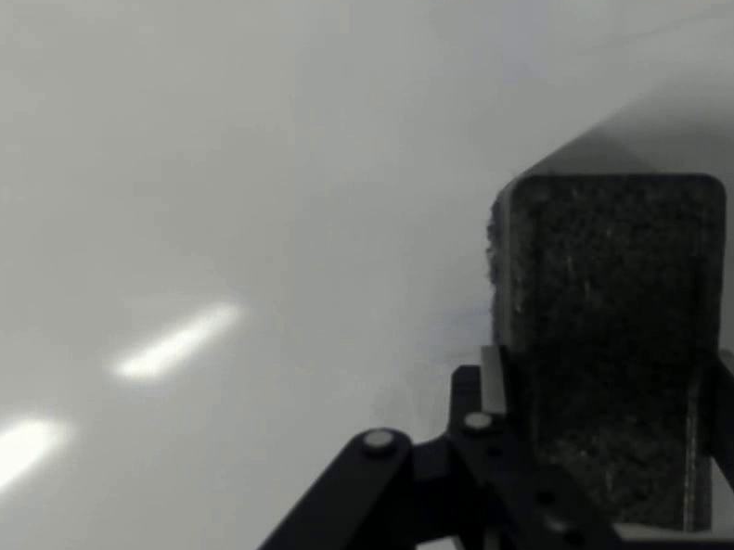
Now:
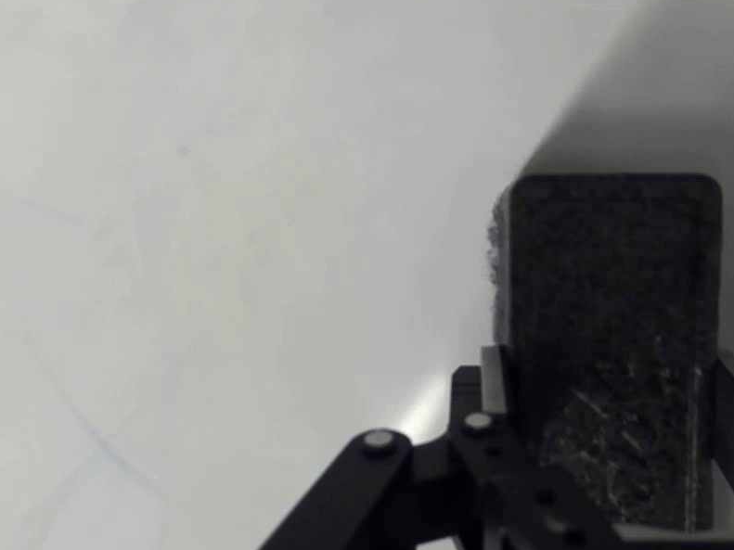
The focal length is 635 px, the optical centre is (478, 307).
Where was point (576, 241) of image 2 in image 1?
moved
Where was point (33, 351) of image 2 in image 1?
out of view
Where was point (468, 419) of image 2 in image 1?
on the gripper
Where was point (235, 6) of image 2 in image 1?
out of view
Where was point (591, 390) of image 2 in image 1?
moved
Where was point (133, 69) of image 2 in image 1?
out of view
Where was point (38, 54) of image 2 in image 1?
out of view
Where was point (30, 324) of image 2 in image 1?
out of view
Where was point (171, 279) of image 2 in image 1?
out of view
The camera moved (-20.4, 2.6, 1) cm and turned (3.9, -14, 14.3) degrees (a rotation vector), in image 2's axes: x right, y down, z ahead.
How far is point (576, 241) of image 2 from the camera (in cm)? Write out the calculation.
Match in image 1: it moved, so can't triangulate
Depth by eye: about 15.5 cm
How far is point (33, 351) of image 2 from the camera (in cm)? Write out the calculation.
Match in image 1: out of view, so can't triangulate
Depth by eye: about 19.5 cm
